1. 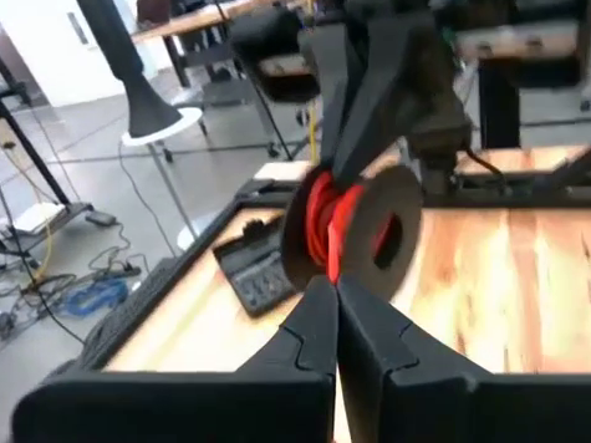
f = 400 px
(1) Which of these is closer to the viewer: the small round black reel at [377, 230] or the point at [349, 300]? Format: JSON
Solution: {"answer": "point at [349, 300]"}
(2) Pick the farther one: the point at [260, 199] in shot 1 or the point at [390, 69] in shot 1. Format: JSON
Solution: {"answer": "point at [260, 199] in shot 1"}
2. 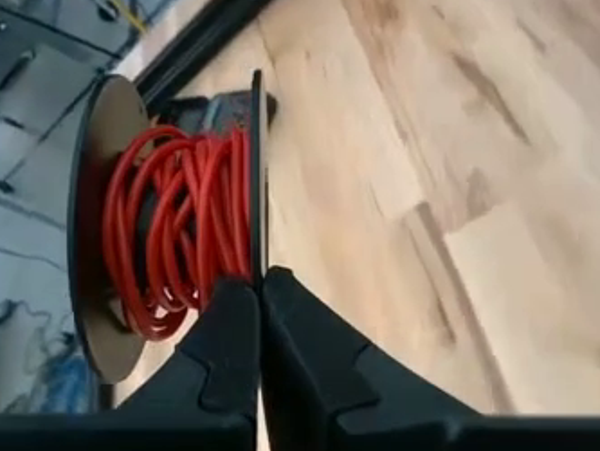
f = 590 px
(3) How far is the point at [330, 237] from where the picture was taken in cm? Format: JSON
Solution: {"answer_cm": 46.2}
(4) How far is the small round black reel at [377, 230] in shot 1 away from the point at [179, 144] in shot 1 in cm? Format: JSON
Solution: {"answer_cm": 374.2}
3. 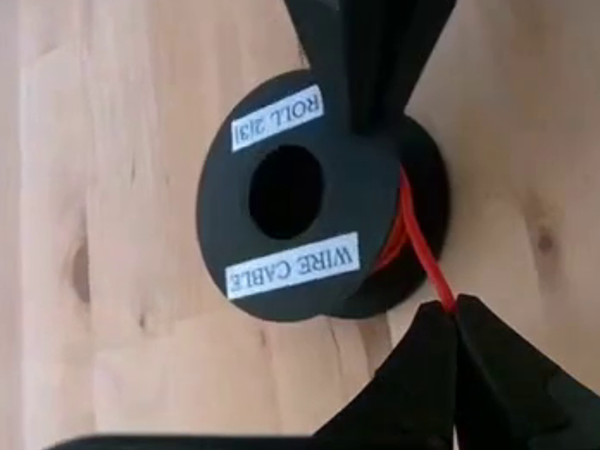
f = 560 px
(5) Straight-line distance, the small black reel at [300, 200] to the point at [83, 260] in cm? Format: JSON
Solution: {"answer_cm": 13.5}
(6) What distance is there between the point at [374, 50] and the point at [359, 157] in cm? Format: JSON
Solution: {"answer_cm": 3.0}
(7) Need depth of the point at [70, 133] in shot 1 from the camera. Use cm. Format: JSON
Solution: {"answer_cm": 465.2}
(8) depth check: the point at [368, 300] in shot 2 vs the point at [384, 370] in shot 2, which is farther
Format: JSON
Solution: {"answer": "point at [368, 300] in shot 2"}
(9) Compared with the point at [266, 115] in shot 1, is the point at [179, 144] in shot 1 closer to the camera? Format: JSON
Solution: {"answer": false}
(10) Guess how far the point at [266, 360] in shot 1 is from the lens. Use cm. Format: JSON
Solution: {"answer_cm": 6.1}
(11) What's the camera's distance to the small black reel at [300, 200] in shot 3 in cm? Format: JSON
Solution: {"answer_cm": 16.0}
